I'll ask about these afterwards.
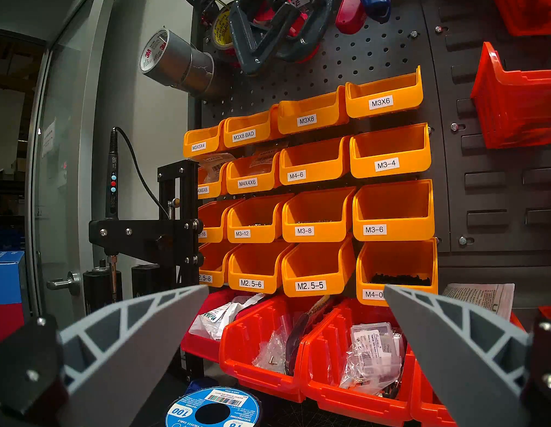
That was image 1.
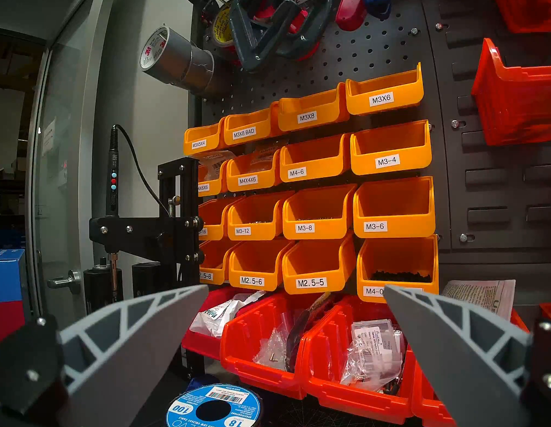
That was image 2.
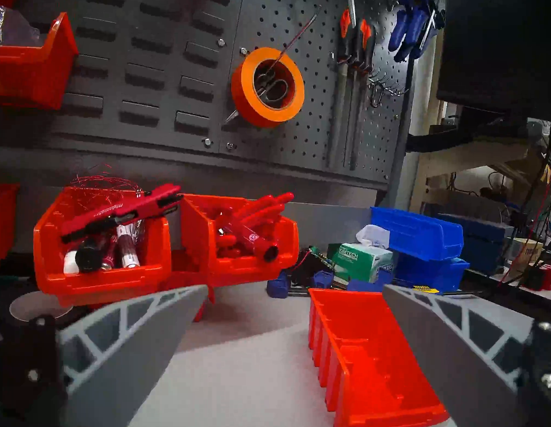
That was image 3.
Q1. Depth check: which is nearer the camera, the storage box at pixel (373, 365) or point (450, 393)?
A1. Point (450, 393)

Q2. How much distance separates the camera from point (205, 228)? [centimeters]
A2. 25.4 cm

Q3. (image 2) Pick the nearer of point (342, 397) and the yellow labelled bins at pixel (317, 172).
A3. Point (342, 397)

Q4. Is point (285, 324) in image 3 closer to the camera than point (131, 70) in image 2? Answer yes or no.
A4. Yes

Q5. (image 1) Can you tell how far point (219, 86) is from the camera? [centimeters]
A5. 51.4 cm

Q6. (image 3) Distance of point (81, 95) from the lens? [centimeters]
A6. 30.5 cm

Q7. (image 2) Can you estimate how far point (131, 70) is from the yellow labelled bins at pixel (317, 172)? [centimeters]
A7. 96.3 cm

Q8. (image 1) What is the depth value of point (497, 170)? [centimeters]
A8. 29.1 cm

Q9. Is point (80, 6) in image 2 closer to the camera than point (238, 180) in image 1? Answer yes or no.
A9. No

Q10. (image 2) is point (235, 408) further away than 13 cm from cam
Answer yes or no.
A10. Yes

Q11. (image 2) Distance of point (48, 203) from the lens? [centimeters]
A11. 112.4 cm

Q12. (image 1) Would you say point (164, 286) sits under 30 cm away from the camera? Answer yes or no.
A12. No

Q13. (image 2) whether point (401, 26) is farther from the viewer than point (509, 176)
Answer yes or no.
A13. Yes

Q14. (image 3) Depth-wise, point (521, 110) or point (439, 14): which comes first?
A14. Point (521, 110)

